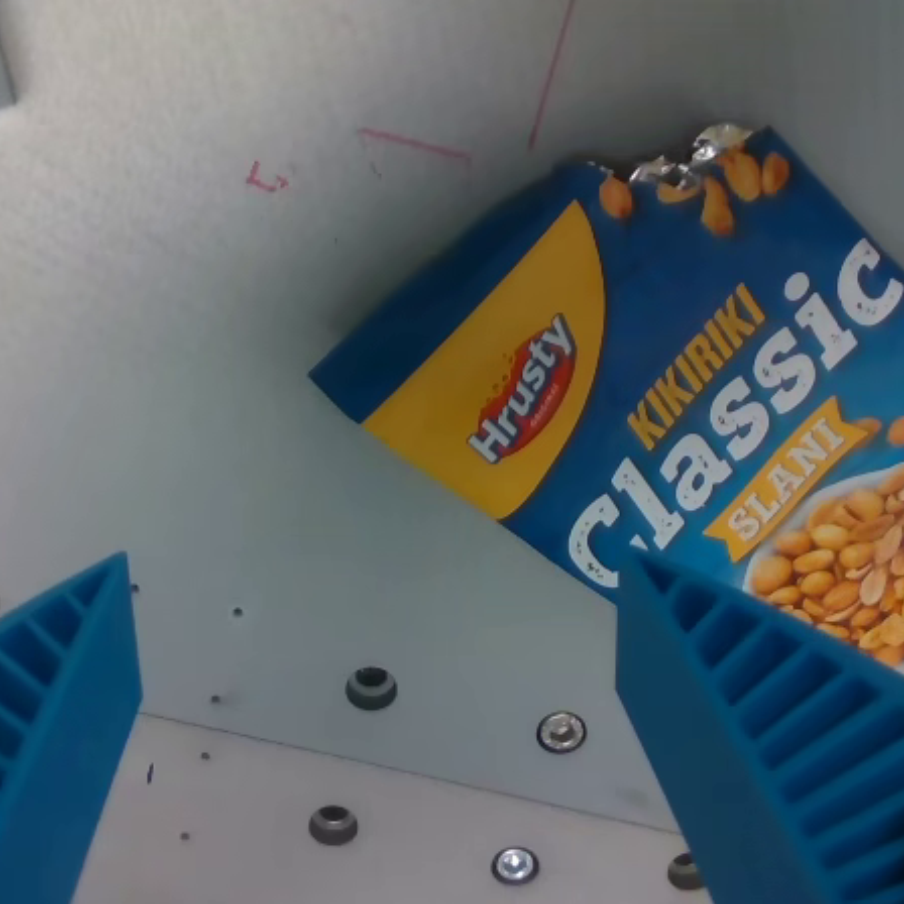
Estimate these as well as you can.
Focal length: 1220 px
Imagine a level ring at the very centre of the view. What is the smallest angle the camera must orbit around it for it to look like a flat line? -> about 67 deg
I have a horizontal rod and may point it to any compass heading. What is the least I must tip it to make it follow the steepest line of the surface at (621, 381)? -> about 4 deg
